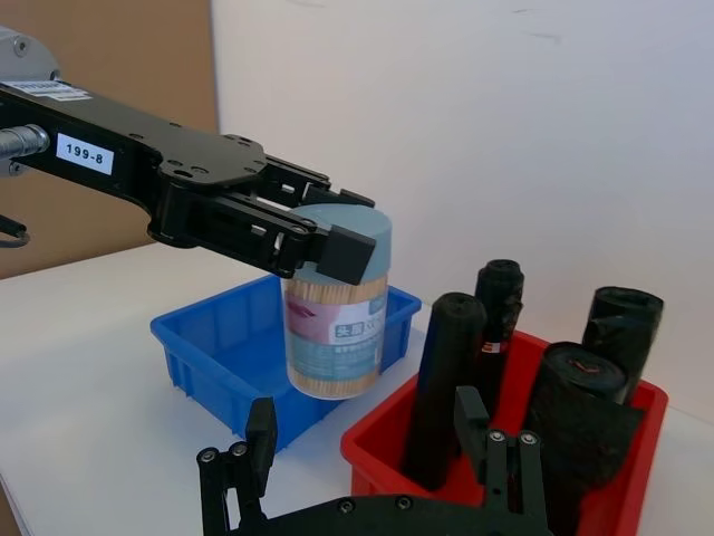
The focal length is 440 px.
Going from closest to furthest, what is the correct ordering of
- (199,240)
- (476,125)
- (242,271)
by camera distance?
1. (199,240)
2. (476,125)
3. (242,271)

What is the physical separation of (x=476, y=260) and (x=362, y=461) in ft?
1.14

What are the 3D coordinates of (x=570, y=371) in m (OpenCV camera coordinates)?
(0.118, 0.057, 0.240)

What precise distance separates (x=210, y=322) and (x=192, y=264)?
0.25 m

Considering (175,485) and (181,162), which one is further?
(175,485)

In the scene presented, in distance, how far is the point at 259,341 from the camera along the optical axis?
1.742 ft

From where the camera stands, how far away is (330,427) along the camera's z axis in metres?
0.41

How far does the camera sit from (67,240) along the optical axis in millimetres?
691

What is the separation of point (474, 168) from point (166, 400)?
42.9 cm

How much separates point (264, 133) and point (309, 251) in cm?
66.4

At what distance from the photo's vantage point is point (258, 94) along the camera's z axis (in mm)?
747

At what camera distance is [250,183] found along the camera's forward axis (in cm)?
17.6

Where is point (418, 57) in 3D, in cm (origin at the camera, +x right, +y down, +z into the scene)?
(7.8, -26.1, 54.1)

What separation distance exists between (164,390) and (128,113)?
1.111 ft

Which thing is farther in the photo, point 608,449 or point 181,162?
point 608,449

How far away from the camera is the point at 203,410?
1.383ft

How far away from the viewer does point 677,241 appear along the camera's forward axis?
1.370 ft

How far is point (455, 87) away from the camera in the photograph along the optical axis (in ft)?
1.71

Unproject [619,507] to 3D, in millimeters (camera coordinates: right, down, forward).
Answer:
(172, 156, 284)

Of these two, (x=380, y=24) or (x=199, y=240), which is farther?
(x=380, y=24)

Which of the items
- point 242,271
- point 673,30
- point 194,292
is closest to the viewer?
point 673,30

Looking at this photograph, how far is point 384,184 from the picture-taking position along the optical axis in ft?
2.07

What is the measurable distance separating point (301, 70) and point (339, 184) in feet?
0.60
